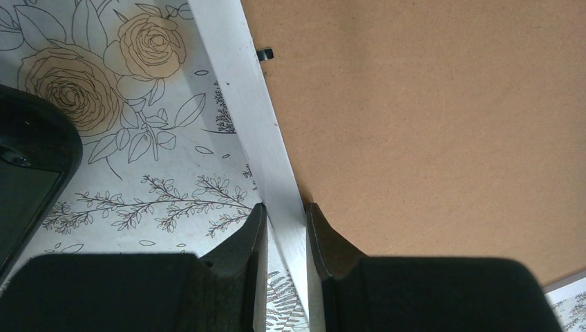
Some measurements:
Operator: What is the distance between the spot at pixel 316,96 and the spot at pixel 315,168, measured point to point?
(A) 2.8 cm
(B) 2.0 cm
(C) 4.0 cm
Robot: (C) 4.0 cm
Operator: Give me the depth of the spot at pixel 471,264.
(A) 3.3 cm
(B) 5.7 cm
Robot: (A) 3.3 cm
Operator: Not the pixel distance, the real one: how far is the spot at pixel 99,40 from the spot at pixel 541,194?
(A) 110.0 cm
(B) 14.4 cm
(C) 28.4 cm
(D) 55.9 cm
Robot: (C) 28.4 cm
